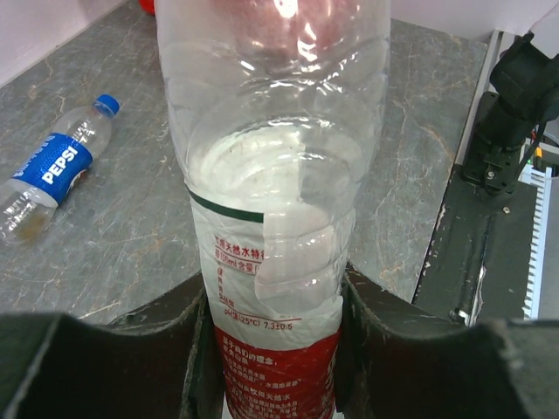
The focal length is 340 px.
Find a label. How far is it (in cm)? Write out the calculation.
Pixel: (55, 166)
Edge pixels: (38, 187), (74, 141)
Span in the image = sqrt((74 - 38)^2 + (187 - 141)^2) = 58 px
Actual span: about 7.2 cm
Depth = focal length * actual span / span in the image = 340 * 7.2 / 58 = 42.2 cm
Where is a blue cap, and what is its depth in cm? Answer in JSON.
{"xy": [106, 99], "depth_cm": 48.1}
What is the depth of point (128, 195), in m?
0.450
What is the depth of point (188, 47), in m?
0.067
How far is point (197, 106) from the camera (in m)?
0.070
